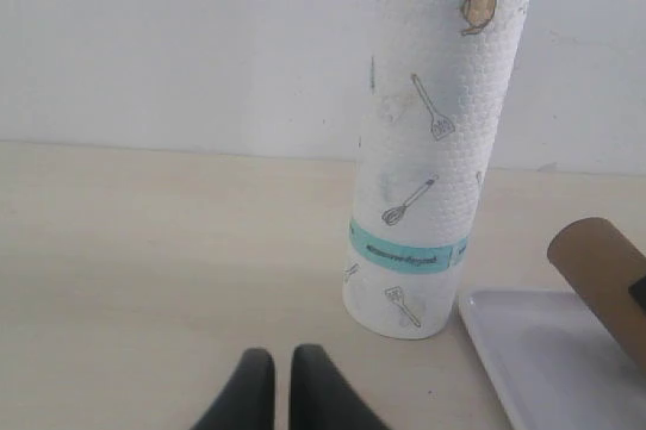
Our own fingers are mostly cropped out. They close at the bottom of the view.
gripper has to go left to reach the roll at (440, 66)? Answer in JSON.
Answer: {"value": false}
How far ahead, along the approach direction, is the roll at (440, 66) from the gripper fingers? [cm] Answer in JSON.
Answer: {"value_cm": 23.0}
